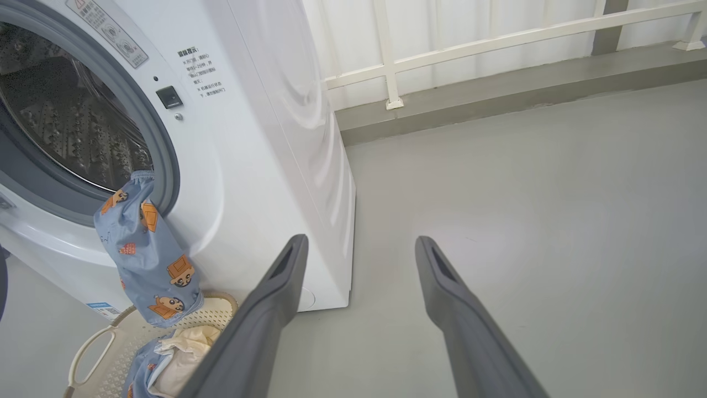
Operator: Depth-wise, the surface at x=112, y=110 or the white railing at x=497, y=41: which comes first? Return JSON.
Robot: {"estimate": "surface at x=112, y=110"}
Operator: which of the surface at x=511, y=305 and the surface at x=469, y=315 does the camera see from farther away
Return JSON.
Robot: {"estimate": "surface at x=511, y=305"}
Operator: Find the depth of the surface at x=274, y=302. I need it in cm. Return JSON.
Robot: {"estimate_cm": 7.4}
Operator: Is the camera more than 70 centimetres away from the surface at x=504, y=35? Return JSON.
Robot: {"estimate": true}
